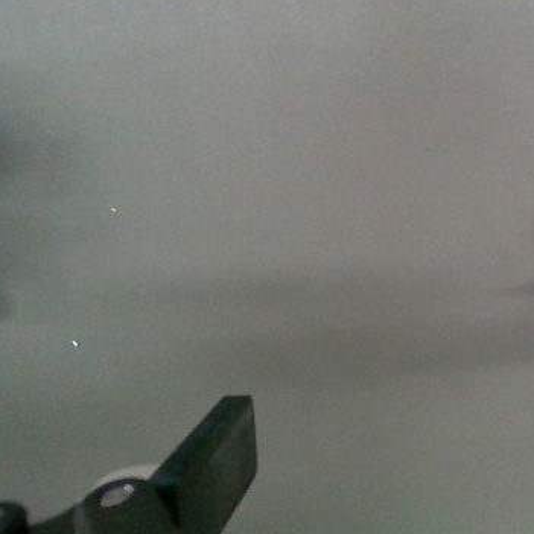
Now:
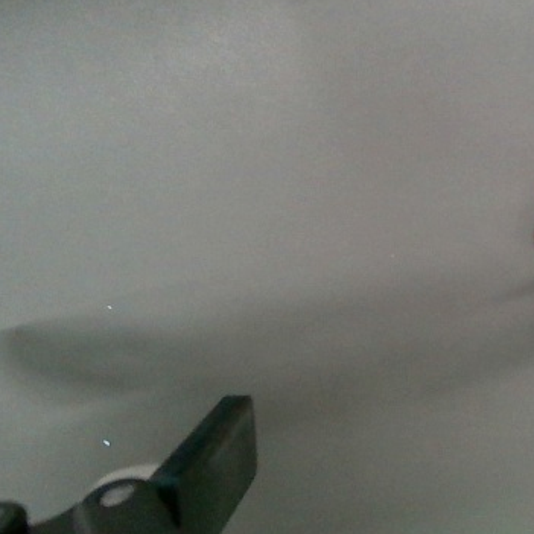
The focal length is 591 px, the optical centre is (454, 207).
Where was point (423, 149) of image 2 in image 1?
[463, 130]
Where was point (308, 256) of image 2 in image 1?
[323, 207]
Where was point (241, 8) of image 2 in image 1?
out of view
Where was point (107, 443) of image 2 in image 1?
[74, 345]
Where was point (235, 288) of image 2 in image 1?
[243, 221]
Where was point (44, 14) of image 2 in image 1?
out of view
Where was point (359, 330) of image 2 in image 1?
[355, 292]
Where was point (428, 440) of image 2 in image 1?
[394, 414]
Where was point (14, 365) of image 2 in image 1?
[1, 246]
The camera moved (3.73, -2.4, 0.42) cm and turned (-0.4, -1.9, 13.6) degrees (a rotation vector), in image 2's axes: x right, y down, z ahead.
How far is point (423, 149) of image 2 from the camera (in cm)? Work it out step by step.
In image 1: (463, 130)
Lens distortion: small
With the camera's turn undone = (463, 130) rotated by (0.4, 1.9, -13.6) degrees = (464, 124)
Disparity in x = 464 − 423 = 41 px
Pixels from centre = 464 − 454 = 10 px
Depth = (focal length × move right − pixels from centre × move ahead) / disparity = (591 × 3.73 − 10 × 0.42) / 41 = (2204.43 − 4.2) / 41 = 2200.23 / 41 = 53.7 cm
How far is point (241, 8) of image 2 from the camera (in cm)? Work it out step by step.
In image 1: out of view, so can't triangulate
Depth ≈ 52.1 cm
